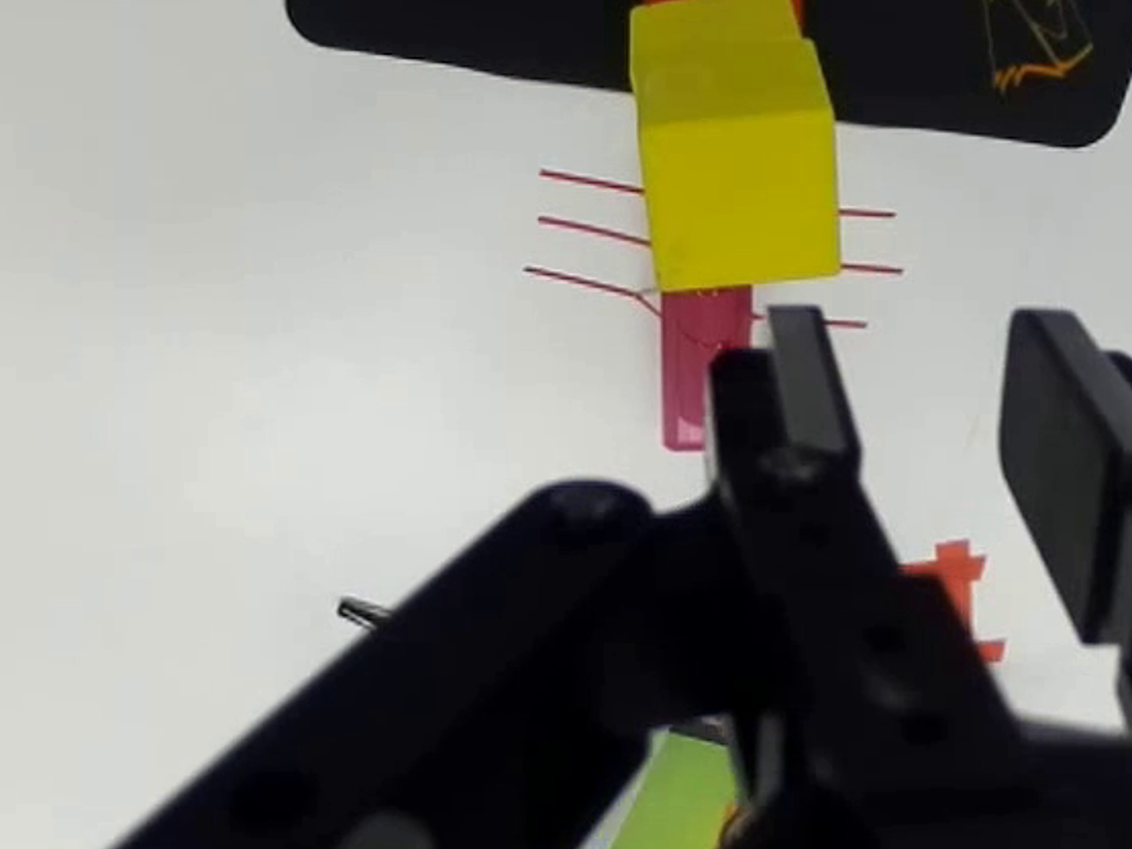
Looking at the yellow block at (727, 94), how wide is it (m)? Digits only. Answer: 0.045
How far into the scene is the yellow block at (727, 94), counting from the camera (m)? Digits only. Answer: 0.362
